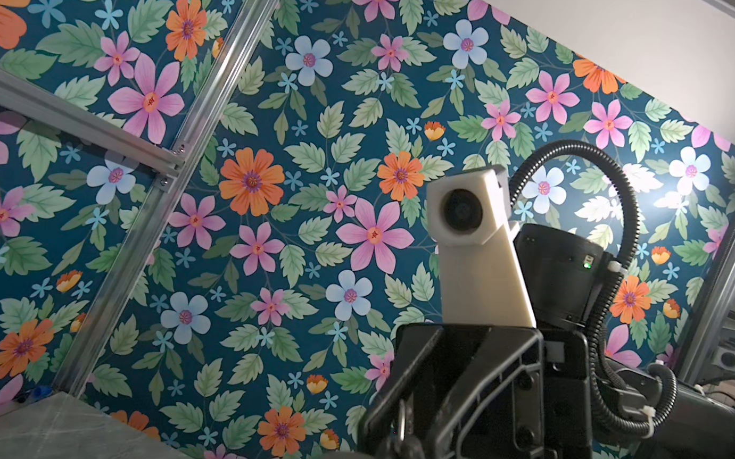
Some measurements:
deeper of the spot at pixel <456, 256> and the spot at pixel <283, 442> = spot at pixel <283, 442>
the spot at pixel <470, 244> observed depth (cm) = 18
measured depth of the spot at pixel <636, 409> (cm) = 22
